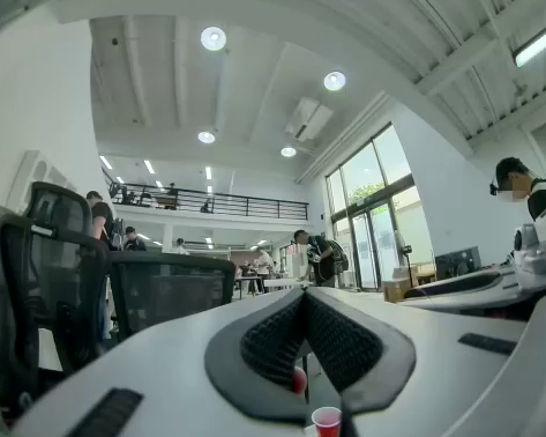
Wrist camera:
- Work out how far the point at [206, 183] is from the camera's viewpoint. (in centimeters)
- roughly 527.5 centimeters
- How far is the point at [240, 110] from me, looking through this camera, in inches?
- roughly 155.4 inches
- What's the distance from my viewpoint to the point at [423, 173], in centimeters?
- roughly 276.4 centimeters
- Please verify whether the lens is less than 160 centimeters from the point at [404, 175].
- no
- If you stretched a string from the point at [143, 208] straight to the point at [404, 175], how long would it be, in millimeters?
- roughly 6905 millimeters
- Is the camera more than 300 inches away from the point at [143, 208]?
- no
